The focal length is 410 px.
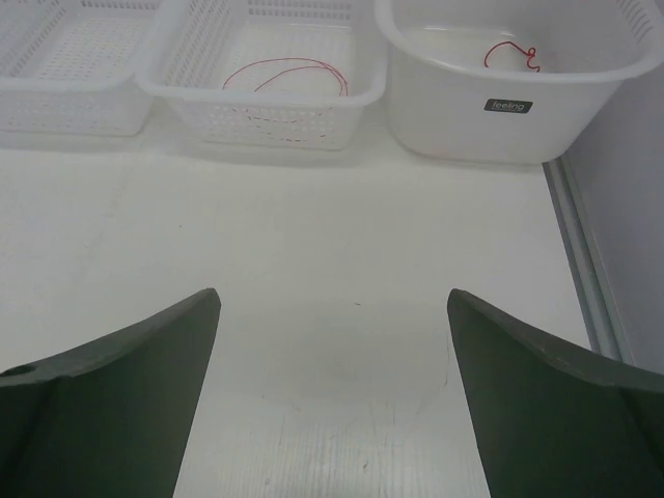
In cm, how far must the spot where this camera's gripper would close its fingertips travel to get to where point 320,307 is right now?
25.7

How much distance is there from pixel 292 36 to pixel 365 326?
1.610 feet

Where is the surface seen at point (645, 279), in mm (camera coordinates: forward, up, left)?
(411, -33, -312)

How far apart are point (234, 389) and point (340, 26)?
0.578 meters

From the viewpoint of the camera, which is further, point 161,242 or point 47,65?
point 47,65

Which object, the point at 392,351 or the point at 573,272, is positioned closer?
the point at 392,351

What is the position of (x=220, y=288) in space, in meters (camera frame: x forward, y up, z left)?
(0.410, -0.041, 0.119)

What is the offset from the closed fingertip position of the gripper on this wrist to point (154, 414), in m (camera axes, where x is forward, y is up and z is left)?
(-0.051, -0.024, 0.044)

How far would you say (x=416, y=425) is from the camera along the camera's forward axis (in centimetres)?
34.8

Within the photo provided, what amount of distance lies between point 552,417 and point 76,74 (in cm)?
71.2

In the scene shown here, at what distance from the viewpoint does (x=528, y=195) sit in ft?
1.618

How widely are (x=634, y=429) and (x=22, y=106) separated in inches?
23.24

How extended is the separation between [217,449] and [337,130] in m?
0.341

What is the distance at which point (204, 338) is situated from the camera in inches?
5.37

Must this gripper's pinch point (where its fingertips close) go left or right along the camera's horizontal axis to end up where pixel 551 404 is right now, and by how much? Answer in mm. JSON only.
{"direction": "right", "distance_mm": 43}

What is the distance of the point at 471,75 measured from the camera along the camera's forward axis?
0.384 metres

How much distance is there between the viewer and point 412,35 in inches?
25.78

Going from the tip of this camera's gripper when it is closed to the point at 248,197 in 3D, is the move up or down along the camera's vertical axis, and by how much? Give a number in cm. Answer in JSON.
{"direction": "up", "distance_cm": 7.6}

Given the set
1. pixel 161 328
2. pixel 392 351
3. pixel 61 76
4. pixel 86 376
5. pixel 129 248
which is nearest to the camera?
pixel 86 376

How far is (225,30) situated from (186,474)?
0.593 m

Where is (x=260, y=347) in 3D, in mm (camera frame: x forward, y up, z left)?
(379, -93, 72)

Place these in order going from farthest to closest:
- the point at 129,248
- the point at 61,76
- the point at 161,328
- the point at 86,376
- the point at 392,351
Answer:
1. the point at 61,76
2. the point at 129,248
3. the point at 392,351
4. the point at 161,328
5. the point at 86,376

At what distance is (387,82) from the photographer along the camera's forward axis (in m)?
0.460

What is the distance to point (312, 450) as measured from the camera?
1.093 feet

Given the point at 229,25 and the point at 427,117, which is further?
the point at 229,25

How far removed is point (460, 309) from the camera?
0.136 metres

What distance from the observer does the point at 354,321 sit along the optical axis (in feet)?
1.302
